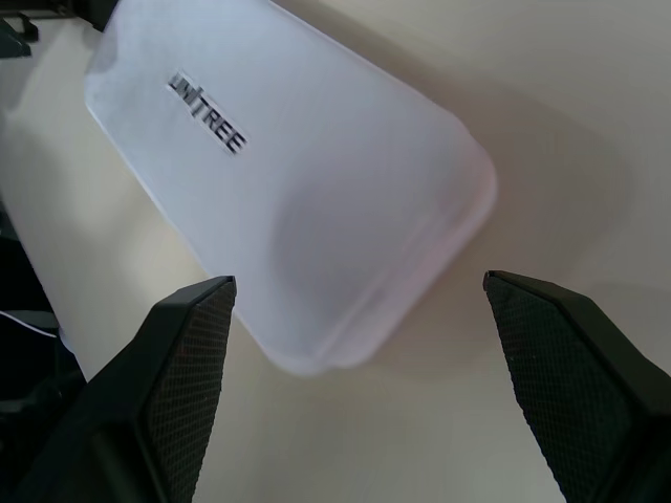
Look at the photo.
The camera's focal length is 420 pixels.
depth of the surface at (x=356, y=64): 5 in.
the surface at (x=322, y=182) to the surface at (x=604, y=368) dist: 3 in.
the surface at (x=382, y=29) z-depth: 6 in.
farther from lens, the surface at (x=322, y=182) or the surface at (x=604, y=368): The surface at (x=322, y=182).
